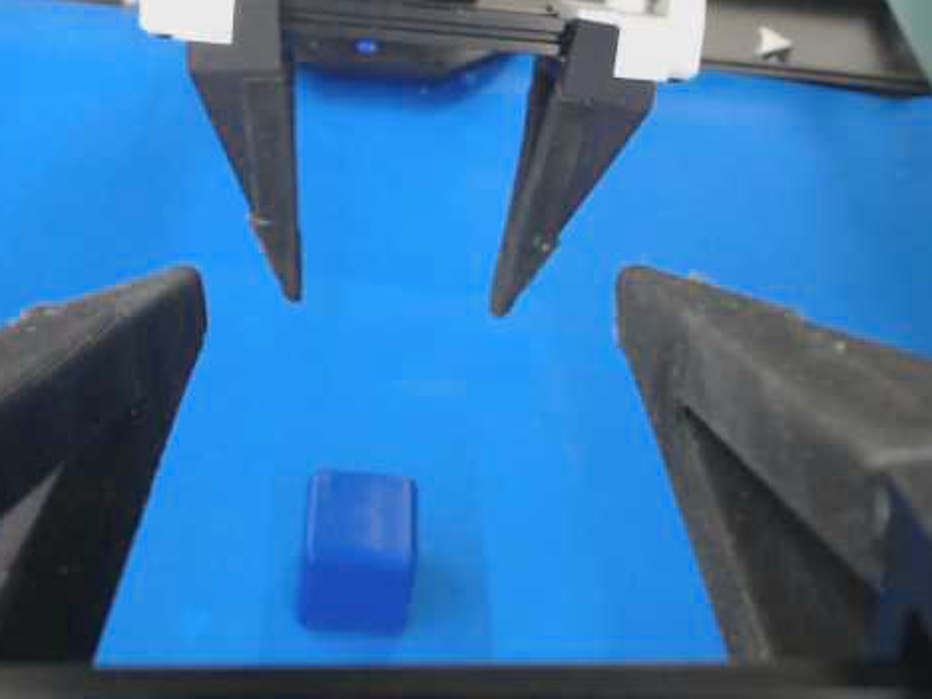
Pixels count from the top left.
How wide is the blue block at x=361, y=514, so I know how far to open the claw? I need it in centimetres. 3.8 cm.
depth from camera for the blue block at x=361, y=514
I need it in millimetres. 446 mm.
